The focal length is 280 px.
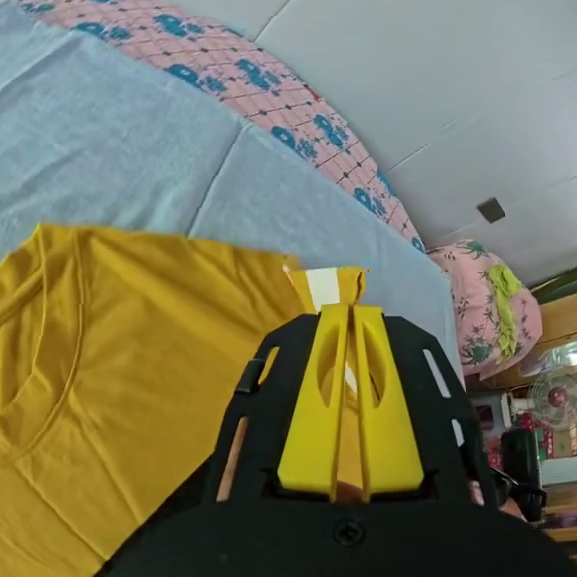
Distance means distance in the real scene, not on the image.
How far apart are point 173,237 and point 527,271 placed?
98.72 inches

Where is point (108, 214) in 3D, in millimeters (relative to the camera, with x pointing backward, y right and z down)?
(-289, -207, -85)

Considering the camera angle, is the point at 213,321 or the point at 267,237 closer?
the point at 213,321

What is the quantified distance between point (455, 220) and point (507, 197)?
1.027 ft

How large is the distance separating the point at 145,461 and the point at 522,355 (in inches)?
95.60

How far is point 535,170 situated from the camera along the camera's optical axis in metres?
0.916

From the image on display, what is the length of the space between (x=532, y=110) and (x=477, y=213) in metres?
0.674

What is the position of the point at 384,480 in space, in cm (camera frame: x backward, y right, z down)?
(-5.4, 2.1, 4.5)

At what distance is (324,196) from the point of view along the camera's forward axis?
54.0 cm

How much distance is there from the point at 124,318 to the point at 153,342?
0.038m

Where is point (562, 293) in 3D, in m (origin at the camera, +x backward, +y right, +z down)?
(-1.901, 2.644, -0.009)

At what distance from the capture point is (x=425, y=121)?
83.8cm

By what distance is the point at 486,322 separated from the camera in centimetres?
116.6

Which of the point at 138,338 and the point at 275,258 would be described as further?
the point at 275,258

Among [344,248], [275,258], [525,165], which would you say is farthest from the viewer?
[525,165]

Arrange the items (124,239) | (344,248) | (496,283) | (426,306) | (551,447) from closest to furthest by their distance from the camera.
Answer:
(124,239), (344,248), (426,306), (496,283), (551,447)

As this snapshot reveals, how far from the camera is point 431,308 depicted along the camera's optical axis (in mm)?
642

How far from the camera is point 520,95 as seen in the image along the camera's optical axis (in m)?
0.627

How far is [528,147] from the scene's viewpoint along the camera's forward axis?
2.681 ft

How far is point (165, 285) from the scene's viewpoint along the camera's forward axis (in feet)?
0.974

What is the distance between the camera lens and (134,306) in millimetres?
271

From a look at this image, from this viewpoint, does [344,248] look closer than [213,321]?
No

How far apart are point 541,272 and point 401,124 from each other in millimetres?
1981
